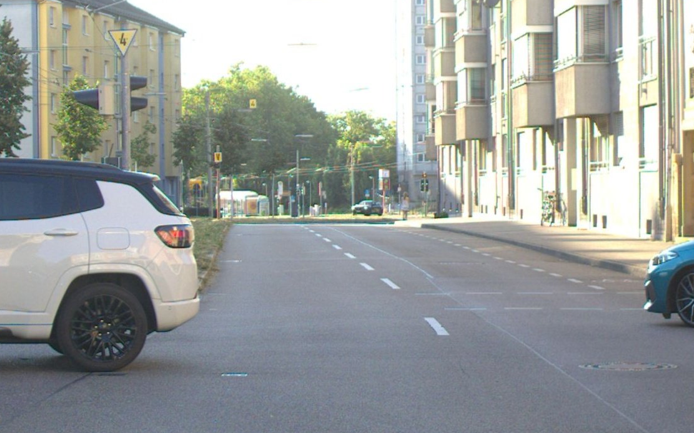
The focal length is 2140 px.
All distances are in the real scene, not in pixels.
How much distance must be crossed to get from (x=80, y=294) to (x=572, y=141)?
4723 centimetres

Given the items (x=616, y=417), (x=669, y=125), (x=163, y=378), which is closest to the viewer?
(x=616, y=417)

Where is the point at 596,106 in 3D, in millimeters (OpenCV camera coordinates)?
(6243, -2732, 53738)

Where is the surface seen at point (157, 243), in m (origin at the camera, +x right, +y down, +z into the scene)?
(-1.47, 0.21, 16.58)

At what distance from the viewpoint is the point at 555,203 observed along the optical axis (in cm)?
6820

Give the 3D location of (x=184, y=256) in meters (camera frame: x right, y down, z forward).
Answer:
(-1.26, 0.31, 16.60)

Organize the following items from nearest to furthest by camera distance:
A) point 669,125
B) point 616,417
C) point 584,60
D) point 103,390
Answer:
point 616,417 < point 103,390 < point 669,125 < point 584,60

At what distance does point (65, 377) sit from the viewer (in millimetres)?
16258

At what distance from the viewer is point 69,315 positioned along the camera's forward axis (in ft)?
53.9

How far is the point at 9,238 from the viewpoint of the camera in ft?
53.5

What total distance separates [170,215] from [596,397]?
375cm

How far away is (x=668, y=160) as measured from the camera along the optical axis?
48.8 meters

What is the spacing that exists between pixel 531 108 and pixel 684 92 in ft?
64.9

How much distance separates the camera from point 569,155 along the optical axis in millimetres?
65728

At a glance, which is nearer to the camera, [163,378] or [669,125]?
[163,378]

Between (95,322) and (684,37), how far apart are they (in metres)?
31.7

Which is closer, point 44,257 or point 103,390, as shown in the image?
point 103,390

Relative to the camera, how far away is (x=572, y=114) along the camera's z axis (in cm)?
6332

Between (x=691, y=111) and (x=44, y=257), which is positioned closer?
(x=44, y=257)

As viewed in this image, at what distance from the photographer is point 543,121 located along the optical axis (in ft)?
210

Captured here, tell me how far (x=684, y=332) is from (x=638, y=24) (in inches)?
1270

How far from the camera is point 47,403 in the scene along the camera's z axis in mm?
14156

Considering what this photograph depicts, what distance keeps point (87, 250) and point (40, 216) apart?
1.45 feet
